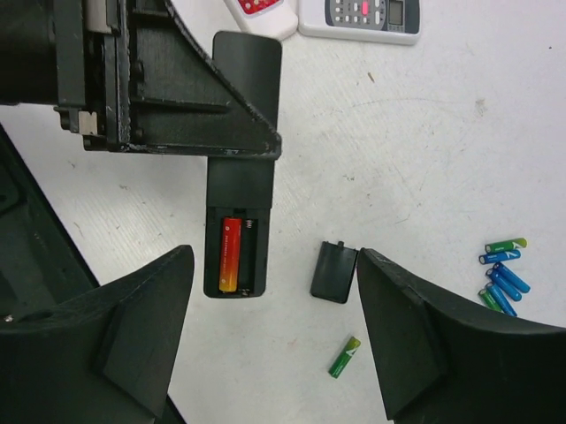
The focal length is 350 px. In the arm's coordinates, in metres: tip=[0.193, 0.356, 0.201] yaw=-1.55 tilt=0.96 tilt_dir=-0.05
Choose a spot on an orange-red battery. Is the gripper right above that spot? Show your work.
Orange-red battery: pixel (233, 224)
Going straight down, the gripper lands at: (265, 250)
Gap right in the image ≈ -0.019 m
Gap up in the image ≈ 0.015 m
Image right, in the arm's axes = (cos(yaw), sin(yaw)) = (cos(-1.55), sin(-1.55)) = (0.021, -1.000)
Image up, in the arm's axes = (-sin(yaw), cos(yaw)) = (1.000, 0.021)
Move = gap right × image right + gap up × image up = -0.019 × (0.021, -1.000) + 0.015 × (1.000, 0.021) = (0.015, 0.019) m
New position = tip + move = (0.193, 0.356) + (0.015, 0.019) = (0.208, 0.375) m
Length of the move = √(0.015² + 0.019²) = 0.024 m
Lined up (within 0.02 m)? 0.024 ≥ 0.02, so no
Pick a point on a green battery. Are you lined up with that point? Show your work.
Green battery: pixel (352, 344)
Going straight down, the gripper lands at: (265, 250)
Gap right in the image ≈ 0.096 m
Gap up in the image ≈ -0.097 m
Image right, in the arm's axes = (cos(yaw), sin(yaw)) = (cos(-1.55), sin(-1.55)) = (0.021, -1.000)
Image up, in the arm's axes = (-sin(yaw), cos(yaw)) = (1.000, 0.021)
Move = gap right × image right + gap up × image up = 0.096 × (0.021, -1.000) + (-0.097) × (1.000, 0.021) = (-0.095, -0.098) m
New position = tip + move = (0.193, 0.356) + (-0.095, -0.098) = (0.098, 0.258) m
Length of the move = √((-0.095)² + (-0.098)²) = 0.136 m
Lined up (within 0.02 m)? 0.136 ≥ 0.02, so no
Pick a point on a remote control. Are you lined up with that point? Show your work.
Remote control: pixel (386, 21)
Going straight down, the gripper lands at: (265, 250)
Gap right in the image ≈ 0.133 m
Gap up in the image ≈ 0.235 m
Image right, in the arm's axes = (cos(yaw), sin(yaw)) = (cos(-1.55), sin(-1.55)) = (0.021, -1.000)
Image up, in the arm's axes = (-sin(yaw), cos(yaw)) = (1.000, 0.021)
Move = gap right × image right + gap up × image up = 0.133 × (0.021, -1.000) + 0.235 × (1.000, 0.021) = (0.238, -0.128) m
New position = tip + move = (0.193, 0.356) + (0.238, -0.128) = (0.431, 0.228) m
Length of the move = √(0.238² + (-0.128)²) = 0.270 m
Lined up (within 0.02 m)? 0.270 ≥ 0.02, so no
